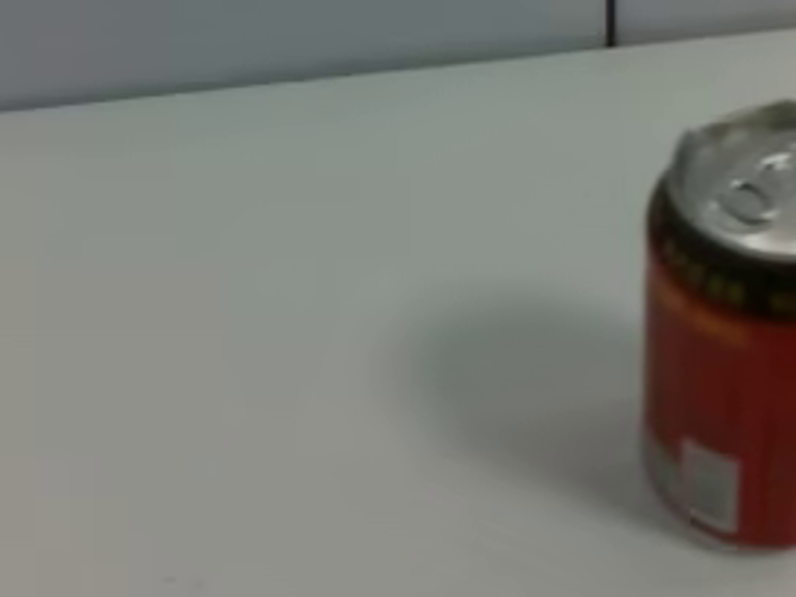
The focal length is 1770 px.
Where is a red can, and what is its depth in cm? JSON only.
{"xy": [776, 332], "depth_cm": 40.3}
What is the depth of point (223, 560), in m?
0.467
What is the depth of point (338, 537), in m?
0.472
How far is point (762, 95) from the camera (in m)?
0.609
